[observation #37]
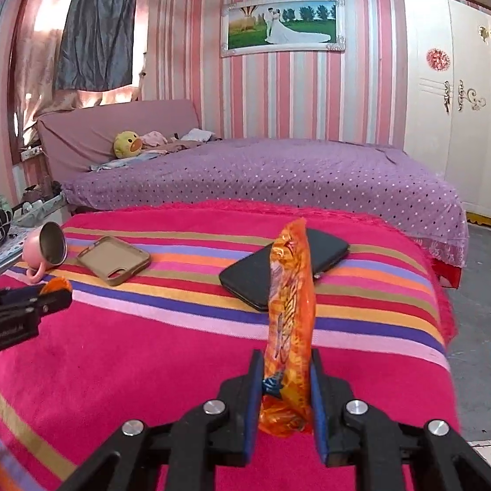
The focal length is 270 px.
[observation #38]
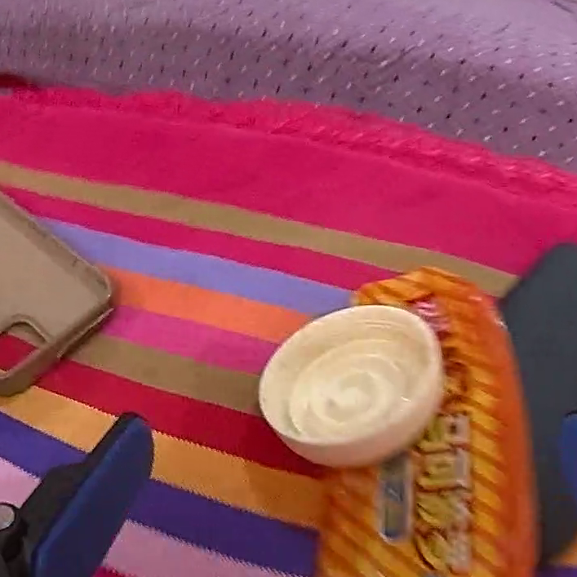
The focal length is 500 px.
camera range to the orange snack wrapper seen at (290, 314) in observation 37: 5 inches
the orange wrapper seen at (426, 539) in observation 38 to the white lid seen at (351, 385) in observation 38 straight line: 2 inches
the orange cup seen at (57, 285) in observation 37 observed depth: 7 inches
